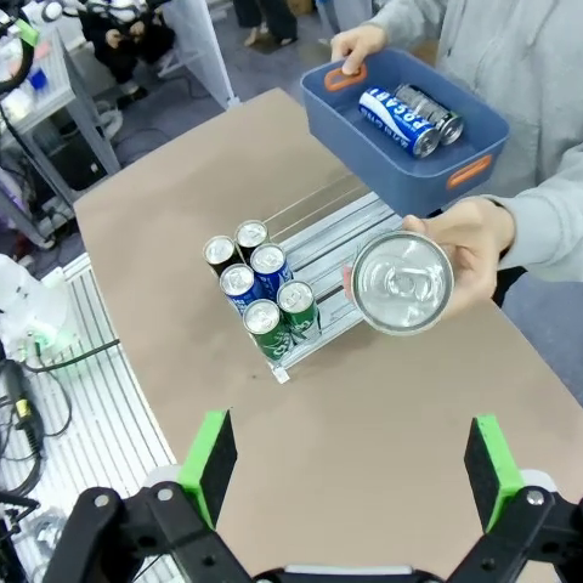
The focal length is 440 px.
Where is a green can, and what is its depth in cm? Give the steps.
Location: (264, 322)
Endpoints: (254, 339), (283, 320)
Apparent size = sqrt((283 - 254)^2 + (339 - 320)^2) = 35 px
Actual size ≈ 4.7 cm
Distance = focal length * actual size / apparent size = 440 * 4.7 / 35 = 59.1 cm
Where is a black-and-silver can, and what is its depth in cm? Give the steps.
Location: (220, 254)
Endpoints: (206, 262), (235, 245)
Apparent size = sqrt((235 - 206)^2 + (262 - 245)^2) = 34 px
Actual size ≈ 5.1 cm
Distance = focal length * actual size / apparent size = 440 * 5.1 / 34 = 66.0 cm
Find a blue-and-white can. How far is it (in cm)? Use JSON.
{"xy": [414, 134], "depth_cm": 57.5}
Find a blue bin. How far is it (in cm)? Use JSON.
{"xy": [414, 187], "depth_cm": 51.5}
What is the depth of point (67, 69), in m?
1.501
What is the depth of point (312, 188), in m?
0.866
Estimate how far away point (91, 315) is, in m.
0.918
